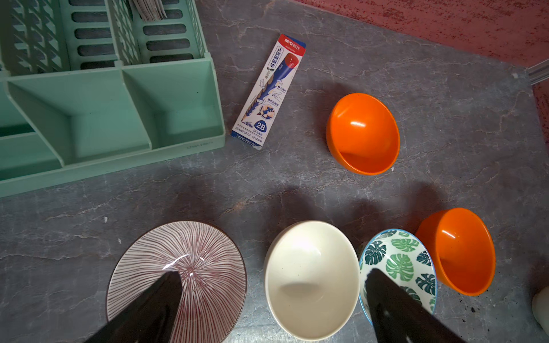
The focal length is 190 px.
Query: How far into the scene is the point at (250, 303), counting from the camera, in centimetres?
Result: 24.4
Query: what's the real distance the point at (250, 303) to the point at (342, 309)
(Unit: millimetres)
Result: 111
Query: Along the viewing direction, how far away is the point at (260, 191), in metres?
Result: 0.275
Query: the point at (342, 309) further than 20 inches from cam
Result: no
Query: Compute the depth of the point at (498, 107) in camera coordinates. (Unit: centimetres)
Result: 43.9
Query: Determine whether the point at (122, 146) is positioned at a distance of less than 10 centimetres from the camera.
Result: no
